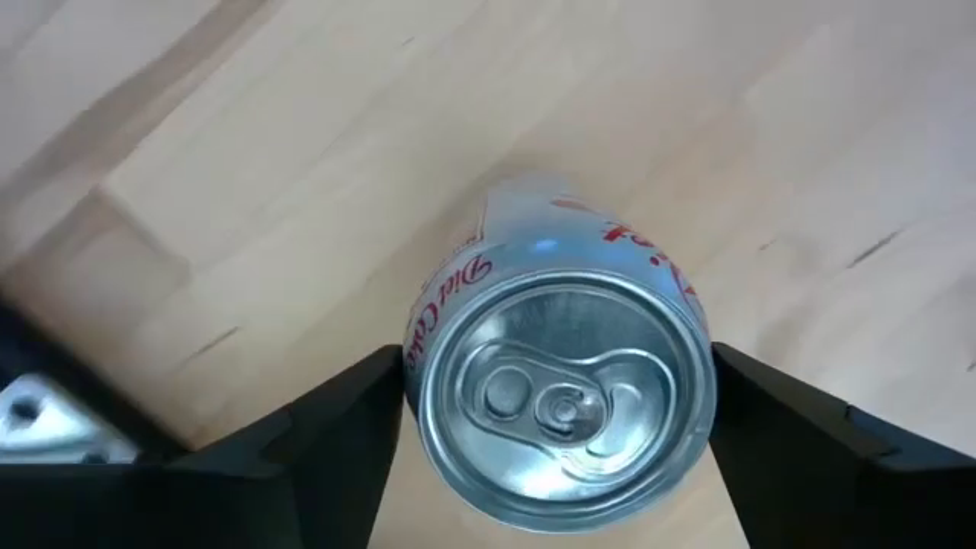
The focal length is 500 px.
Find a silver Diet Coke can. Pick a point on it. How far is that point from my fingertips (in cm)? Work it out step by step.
Where the fingertips would meet: pixel (538, 365), depth ~ 11.0 cm
Silver Diet Coke can: pixel (557, 380), depth ~ 9.7 cm
Forward = object depth - fingertip depth = 9.7 - 11.0 = -1.3 cm
Right of the fingertips ~ 0.3 cm
Down from the fingertips ~ 0.1 cm
Total distance = sqrt(forward**2 + right**2 + down**2) = sqrt((-1.3)**2 + 0.3**2 + 0.1**2) = 1.3 cm
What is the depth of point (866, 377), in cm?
24.8
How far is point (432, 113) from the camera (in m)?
0.197
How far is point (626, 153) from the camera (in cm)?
20.8
